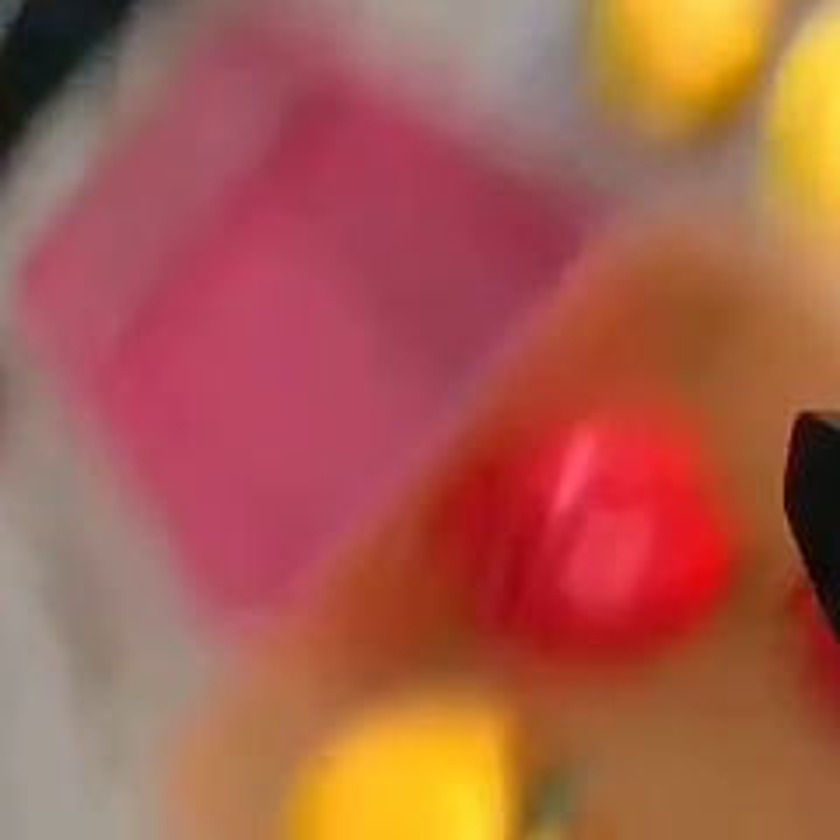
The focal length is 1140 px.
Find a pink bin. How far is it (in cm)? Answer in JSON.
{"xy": [292, 267], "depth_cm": 53.6}
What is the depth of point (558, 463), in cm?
31.8
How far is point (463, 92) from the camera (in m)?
0.521
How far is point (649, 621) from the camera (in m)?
0.309
